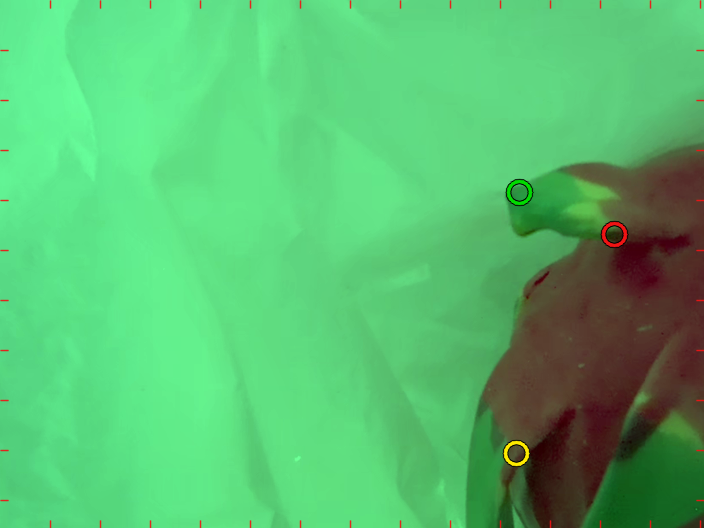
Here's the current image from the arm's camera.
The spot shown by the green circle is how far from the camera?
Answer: 0.110 meters
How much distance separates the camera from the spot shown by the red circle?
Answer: 0.099 meters
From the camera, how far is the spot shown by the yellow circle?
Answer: 0.099 meters
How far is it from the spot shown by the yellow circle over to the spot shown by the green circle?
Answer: 0.047 meters
